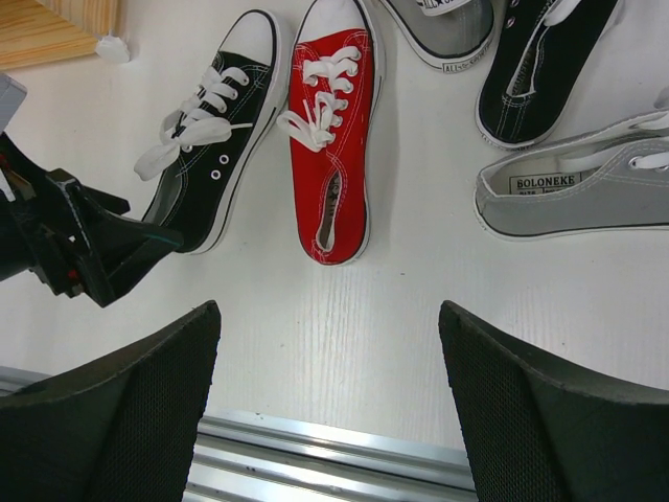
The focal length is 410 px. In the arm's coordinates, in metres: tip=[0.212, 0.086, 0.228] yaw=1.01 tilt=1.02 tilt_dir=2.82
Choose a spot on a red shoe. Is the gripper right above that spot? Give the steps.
Red shoe: pixel (338, 75)
Where the gripper would land: (419, 301)
Offset right in the image ≈ -0.054 m
Offset up in the image ≈ 0.191 m
Image right, in the arm's axes = (cos(yaw), sin(yaw)) = (cos(1.01), sin(1.01)) = (0.532, 0.847)
Image up, in the arm's axes = (-sin(yaw), cos(yaw)) = (-0.847, 0.532)
Move = offset right × image right + offset up × image up = -0.054 × (0.532, 0.847) + 0.191 × (-0.847, 0.532) = (-0.191, 0.056) m
New position = tip + move = (0.212, 0.086) + (-0.191, 0.056) = (0.021, 0.142) m
Distance to move = √((-0.191)² + 0.056²) = 0.199 m
Lined up (within 0.02 m)? 0.199 ≥ 0.02, so no
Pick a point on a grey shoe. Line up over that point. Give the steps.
Grey shoe: pixel (600, 180)
Where the gripper would land: (419, 301)
Offset right in the image ≈ 0.128 m
Offset up in the image ≈ 0.078 m
Image right, in the arm's axes = (cos(yaw), sin(yaw)) = (cos(1.01), sin(1.01)) = (0.532, 0.847)
Image up, in the arm's axes = (-sin(yaw), cos(yaw)) = (-0.847, 0.532)
Move = offset right × image right + offset up × image up = 0.128 × (0.532, 0.847) + 0.078 × (-0.847, 0.532) = (0.002, 0.150) m
New position = tip + move = (0.212, 0.086) + (0.002, 0.150) = (0.214, 0.236) m
Distance to move = √(0.002² + 0.150²) = 0.150 m
Lined up before moving (within 0.02 m)? 0.150 ≥ 0.02, so no
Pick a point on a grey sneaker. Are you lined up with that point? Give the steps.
Grey sneaker: pixel (452, 41)
Where the gripper would land: (419, 301)
Offset right in the image ≈ 0.039 m
Offset up in the image ≈ 0.204 m
Image right, in the arm's axes = (cos(yaw), sin(yaw)) = (cos(1.01), sin(1.01)) = (0.532, 0.847)
Image up, in the arm's axes = (-sin(yaw), cos(yaw)) = (-0.847, 0.532)
Move = offset right × image right + offset up × image up = 0.039 × (0.532, 0.847) + 0.204 × (-0.847, 0.532) = (-0.152, 0.142) m
New position = tip + move = (0.212, 0.086) + (-0.152, 0.142) = (0.060, 0.228) m
Distance to move = √((-0.152)² + 0.142²) = 0.208 m
Lined up (within 0.02 m)? 0.208 ≥ 0.02, so no
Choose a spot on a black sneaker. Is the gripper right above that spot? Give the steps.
Black sneaker: pixel (210, 138)
Where the gripper would land: (419, 301)
Offset right in the image ≈ -0.168 m
Offset up in the image ≈ 0.145 m
Image right, in the arm's axes = (cos(yaw), sin(yaw)) = (cos(1.01), sin(1.01)) = (0.532, 0.847)
Image up, in the arm's axes = (-sin(yaw), cos(yaw)) = (-0.847, 0.532)
Move = offset right × image right + offset up × image up = -0.168 × (0.532, 0.847) + 0.145 × (-0.847, 0.532) = (-0.212, -0.065) m
New position = tip + move = (0.212, 0.086) + (-0.212, -0.065) = (0.000, 0.021) m
Distance to move = √((-0.212)² + (-0.065)²) = 0.222 m
Lined up (within 0.02 m)? 0.222 ≥ 0.02, so no
